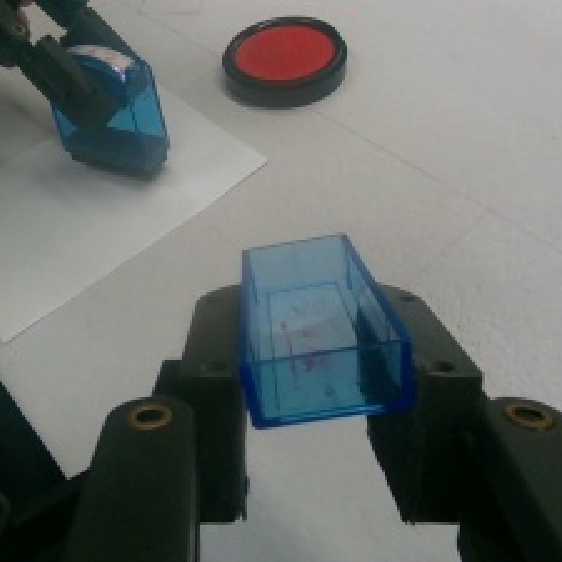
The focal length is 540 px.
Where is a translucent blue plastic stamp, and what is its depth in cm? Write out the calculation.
Position in the image: (126, 146)
Edges: (104, 165), (126, 55)
Span in the image = sqrt((126 - 104)**2 + (165 - 55)**2) = 112 px
Actual span ~ 5.3 cm
Depth = focal length * actual span / span in the image = 540 * 5.3 / 112 = 25.6 cm
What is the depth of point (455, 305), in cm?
21.3
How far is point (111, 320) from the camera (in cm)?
22.5
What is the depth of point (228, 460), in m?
0.078
